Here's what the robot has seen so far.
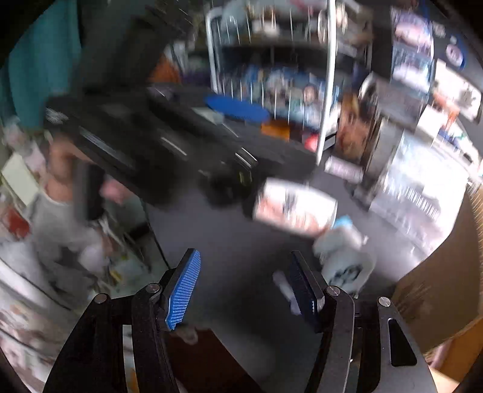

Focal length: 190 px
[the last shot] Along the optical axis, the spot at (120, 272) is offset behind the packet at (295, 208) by 56.0cm.
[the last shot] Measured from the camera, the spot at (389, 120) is 24.1cm away.
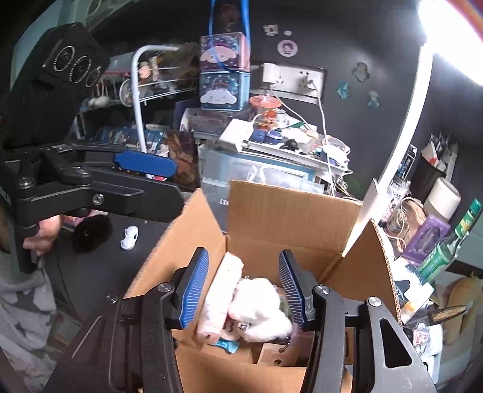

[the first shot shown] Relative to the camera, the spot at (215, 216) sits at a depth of 30.0cm.
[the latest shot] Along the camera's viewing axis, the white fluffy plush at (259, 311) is 17.5cm out.
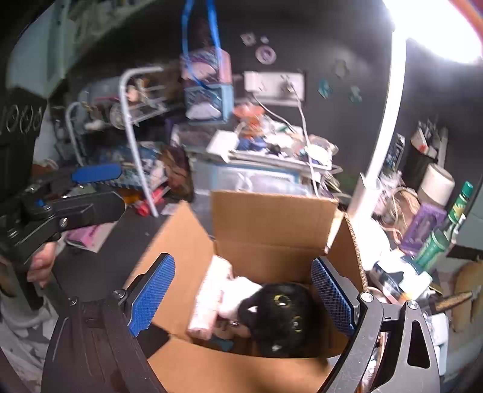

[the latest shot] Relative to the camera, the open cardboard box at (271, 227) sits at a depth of 21.6cm.
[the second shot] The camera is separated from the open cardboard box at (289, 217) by 19.3cm.
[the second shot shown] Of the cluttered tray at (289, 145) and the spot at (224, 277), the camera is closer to the spot at (224, 277).
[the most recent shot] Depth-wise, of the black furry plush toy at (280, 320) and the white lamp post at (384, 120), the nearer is the black furry plush toy.
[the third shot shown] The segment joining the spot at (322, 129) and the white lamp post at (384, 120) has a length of 21.4cm.
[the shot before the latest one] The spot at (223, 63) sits 28.7cm from the camera.
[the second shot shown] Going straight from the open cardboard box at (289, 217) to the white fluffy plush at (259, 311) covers 10.6cm.
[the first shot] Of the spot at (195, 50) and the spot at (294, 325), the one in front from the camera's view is the spot at (294, 325).
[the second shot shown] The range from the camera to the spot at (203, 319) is 16.0cm.
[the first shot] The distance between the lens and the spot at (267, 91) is 37.4cm.
